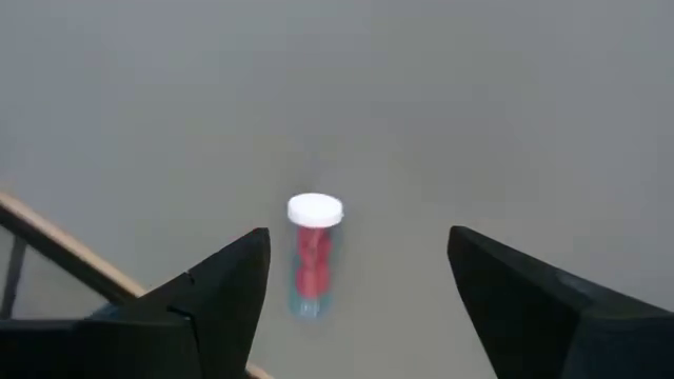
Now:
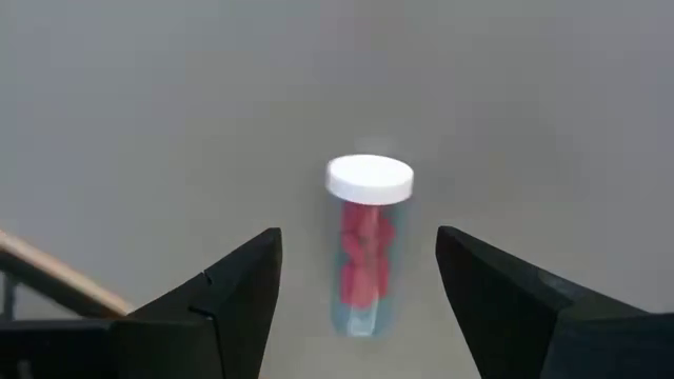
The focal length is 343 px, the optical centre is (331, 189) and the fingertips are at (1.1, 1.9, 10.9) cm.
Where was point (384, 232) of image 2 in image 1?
[324, 246]
